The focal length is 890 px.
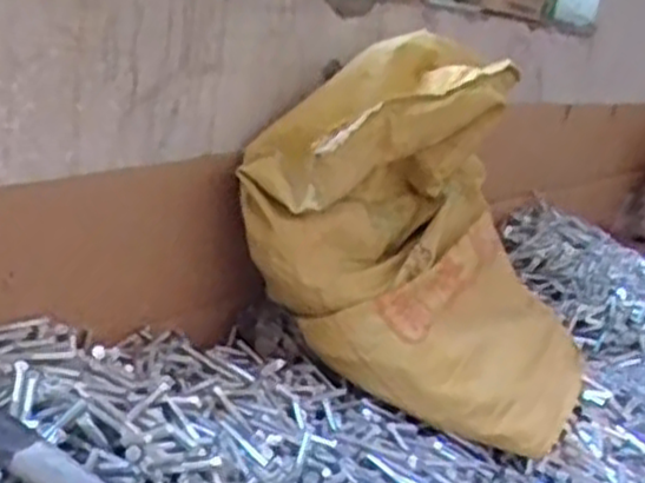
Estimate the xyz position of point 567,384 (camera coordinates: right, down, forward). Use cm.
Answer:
(25.9, 15.1, 93.5)

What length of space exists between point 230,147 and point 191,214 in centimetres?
7.9

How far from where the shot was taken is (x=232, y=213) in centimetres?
87.9

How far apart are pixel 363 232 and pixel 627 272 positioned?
0.587 metres

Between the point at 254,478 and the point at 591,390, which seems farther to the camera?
the point at 591,390

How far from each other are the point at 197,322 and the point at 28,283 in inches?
8.55

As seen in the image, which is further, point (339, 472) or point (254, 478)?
point (339, 472)

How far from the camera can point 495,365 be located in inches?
34.01

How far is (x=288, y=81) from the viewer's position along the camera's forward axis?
3.125ft

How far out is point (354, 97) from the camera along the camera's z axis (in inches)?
36.36

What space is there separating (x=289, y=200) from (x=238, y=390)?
0.175 meters

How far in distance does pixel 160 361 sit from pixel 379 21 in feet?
1.760

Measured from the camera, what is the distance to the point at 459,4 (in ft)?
4.667

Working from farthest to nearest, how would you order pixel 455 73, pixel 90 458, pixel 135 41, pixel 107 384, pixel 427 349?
1. pixel 455 73
2. pixel 427 349
3. pixel 135 41
4. pixel 107 384
5. pixel 90 458

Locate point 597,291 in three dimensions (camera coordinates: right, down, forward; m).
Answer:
(0.392, 0.071, 1.264)

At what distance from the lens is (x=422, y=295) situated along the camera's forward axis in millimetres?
859

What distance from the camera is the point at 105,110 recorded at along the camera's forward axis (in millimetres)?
724

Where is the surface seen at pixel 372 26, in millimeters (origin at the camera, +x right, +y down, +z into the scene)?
(59, -257, 1062)

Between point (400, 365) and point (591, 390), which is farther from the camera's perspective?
point (591, 390)

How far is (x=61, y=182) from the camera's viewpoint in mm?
700

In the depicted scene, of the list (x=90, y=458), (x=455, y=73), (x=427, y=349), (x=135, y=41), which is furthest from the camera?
(x=455, y=73)

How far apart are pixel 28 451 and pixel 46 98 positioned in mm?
293

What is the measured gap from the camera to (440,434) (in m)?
0.818
